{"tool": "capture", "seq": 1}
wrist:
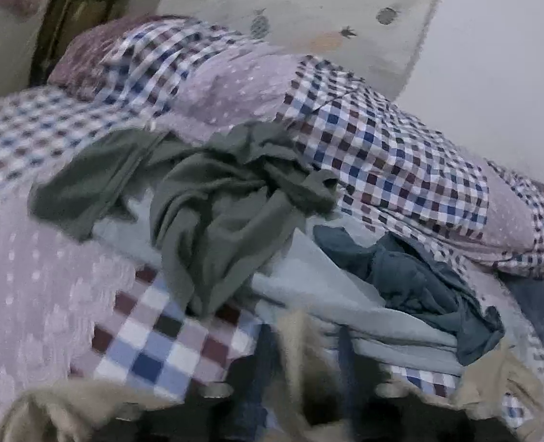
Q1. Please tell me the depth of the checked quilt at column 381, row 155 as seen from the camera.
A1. Roughly 66.2 cm

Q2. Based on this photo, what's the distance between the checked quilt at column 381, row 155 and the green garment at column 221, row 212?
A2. Roughly 47.3 cm

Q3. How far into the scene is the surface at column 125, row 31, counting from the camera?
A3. Roughly 57.9 cm

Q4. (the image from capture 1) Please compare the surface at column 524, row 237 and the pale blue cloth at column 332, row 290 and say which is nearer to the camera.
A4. The pale blue cloth at column 332, row 290

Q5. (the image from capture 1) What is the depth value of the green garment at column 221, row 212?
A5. Roughly 34.0 cm

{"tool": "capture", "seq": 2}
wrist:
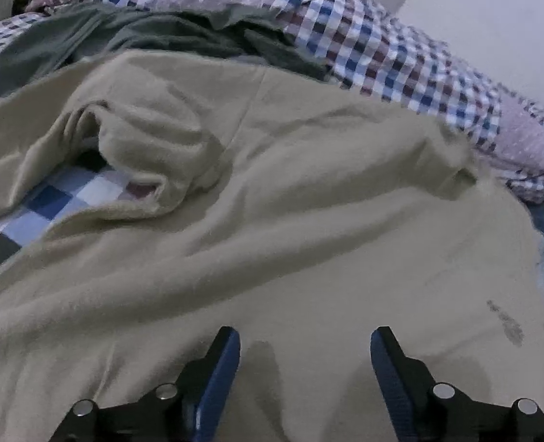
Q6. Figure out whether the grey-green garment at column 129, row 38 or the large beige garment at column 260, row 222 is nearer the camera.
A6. The large beige garment

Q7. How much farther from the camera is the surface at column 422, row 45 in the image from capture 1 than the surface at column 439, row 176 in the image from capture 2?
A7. 63.5 cm

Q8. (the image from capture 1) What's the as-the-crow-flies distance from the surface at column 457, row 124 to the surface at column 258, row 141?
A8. Roughly 94.3 cm

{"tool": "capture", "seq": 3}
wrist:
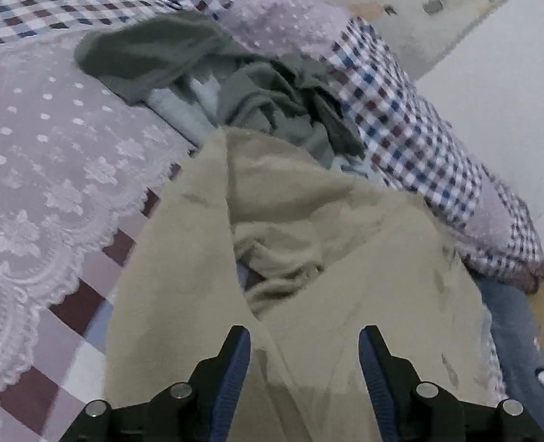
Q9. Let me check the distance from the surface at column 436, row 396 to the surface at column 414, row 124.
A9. Roughly 75.6 cm

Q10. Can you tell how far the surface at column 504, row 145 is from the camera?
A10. Roughly 101.8 cm

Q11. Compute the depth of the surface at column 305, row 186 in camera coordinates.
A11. Roughly 27.8 cm

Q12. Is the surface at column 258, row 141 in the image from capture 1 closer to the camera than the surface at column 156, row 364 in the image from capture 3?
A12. No

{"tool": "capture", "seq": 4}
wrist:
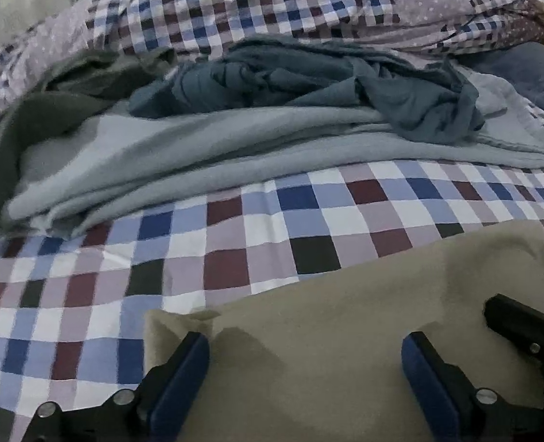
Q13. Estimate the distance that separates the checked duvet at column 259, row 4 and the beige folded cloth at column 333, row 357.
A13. Roughly 62.7 cm

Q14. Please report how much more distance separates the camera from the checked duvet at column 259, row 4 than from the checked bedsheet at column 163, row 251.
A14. Roughly 31.5 cm

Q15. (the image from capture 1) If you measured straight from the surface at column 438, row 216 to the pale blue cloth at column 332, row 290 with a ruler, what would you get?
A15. Roughly 51.9 cm

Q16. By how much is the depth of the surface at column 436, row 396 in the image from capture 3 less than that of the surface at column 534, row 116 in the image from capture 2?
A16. 57.0 cm

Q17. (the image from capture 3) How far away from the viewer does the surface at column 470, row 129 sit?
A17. Roughly 103.2 cm

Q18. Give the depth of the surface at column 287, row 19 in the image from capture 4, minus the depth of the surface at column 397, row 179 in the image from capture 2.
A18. 27.0 cm

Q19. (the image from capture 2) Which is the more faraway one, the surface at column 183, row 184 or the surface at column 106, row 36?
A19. The surface at column 106, row 36

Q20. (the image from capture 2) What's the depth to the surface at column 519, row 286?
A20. Roughly 26.5 cm

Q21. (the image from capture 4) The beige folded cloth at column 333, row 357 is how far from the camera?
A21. Roughly 11.1 cm

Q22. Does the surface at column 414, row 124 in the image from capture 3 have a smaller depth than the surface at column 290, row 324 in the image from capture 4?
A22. No

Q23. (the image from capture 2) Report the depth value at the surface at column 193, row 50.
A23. Roughly 29.8 cm

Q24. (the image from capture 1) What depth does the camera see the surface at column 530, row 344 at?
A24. Roughly 56.4 cm

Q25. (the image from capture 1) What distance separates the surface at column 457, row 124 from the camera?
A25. Roughly 98.7 cm

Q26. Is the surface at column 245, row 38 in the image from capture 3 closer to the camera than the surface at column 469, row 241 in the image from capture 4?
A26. No

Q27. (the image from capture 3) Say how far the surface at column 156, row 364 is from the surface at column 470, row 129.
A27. Roughly 136.4 cm

